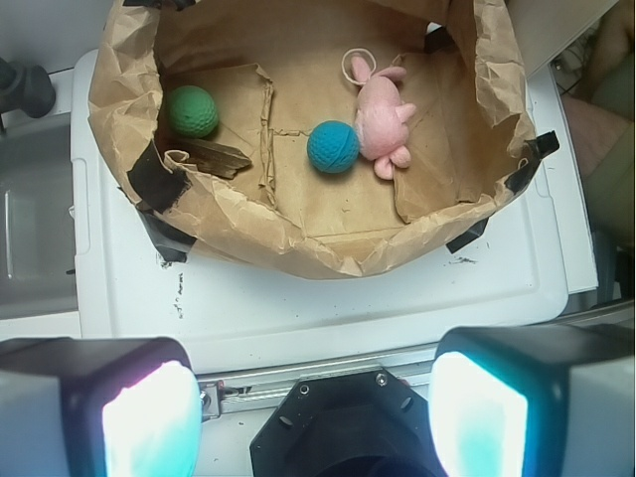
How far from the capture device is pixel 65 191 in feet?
0.993

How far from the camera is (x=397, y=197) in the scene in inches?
10.53

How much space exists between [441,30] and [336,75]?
3.69 inches

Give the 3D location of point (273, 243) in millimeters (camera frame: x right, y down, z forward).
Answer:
(-13, 0, 149)

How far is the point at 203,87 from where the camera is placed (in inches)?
10.66

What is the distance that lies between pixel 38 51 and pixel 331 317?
34.7cm

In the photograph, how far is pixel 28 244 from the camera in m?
0.305

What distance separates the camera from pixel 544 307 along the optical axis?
26.8 centimetres

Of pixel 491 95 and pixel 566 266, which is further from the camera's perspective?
pixel 566 266

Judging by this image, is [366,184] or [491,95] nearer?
[491,95]

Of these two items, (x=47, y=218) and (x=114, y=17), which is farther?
(x=47, y=218)

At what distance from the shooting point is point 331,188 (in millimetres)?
275

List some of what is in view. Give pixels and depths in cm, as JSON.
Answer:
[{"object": "pink bunny", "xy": [383, 117], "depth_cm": 24.4}]

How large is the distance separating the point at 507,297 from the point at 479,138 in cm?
13.4

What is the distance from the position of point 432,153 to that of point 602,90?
0.499 metres

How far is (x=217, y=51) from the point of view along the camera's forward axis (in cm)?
27.2

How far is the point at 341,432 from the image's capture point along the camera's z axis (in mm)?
210

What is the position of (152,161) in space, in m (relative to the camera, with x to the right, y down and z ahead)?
(-0.068, -0.037, 0.148)
